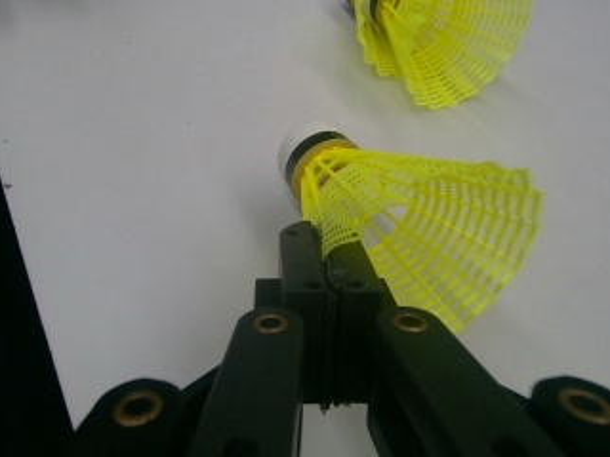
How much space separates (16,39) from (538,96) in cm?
27.8

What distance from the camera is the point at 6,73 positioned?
0.642ft

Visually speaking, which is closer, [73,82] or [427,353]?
[427,353]

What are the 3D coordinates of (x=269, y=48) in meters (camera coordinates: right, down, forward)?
(-0.020, -0.099, 0.226)

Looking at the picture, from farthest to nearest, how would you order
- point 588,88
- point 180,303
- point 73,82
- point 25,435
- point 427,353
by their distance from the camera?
1. point 588,88
2. point 73,82
3. point 25,435
4. point 180,303
5. point 427,353

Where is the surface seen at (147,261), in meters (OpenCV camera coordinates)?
(-0.057, 0.012, 0.146)

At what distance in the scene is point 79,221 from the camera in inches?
5.99

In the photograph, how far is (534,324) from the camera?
0.147 meters

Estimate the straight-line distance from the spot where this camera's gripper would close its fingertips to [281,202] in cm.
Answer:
5.7

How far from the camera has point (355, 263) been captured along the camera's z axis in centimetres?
8.7

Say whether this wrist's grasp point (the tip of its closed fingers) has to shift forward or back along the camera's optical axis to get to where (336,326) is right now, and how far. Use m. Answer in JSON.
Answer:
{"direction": "back", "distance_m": 0.033}

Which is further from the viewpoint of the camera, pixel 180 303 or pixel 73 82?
pixel 73 82

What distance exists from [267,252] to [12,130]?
5.09 inches

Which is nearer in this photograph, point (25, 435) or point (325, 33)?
point (25, 435)

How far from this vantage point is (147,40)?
22.1 centimetres

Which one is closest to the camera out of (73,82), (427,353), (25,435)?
(427,353)

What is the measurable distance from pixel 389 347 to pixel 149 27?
0.761 feet

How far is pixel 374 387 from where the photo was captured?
76mm

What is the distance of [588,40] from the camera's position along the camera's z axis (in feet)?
0.844

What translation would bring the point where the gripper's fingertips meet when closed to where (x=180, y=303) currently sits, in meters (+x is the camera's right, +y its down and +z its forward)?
(-0.044, 0.019, 0.025)

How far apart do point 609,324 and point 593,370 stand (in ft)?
0.065

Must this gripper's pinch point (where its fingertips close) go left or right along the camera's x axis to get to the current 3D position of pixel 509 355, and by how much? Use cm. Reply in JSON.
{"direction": "right", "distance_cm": 6.5}

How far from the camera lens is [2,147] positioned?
16.9cm

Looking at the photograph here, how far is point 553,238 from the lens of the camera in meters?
0.170

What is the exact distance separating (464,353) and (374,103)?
164mm

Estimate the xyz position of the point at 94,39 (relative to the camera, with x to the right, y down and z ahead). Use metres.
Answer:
(-0.115, -0.103, 0.217)

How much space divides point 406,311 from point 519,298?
3.83 inches
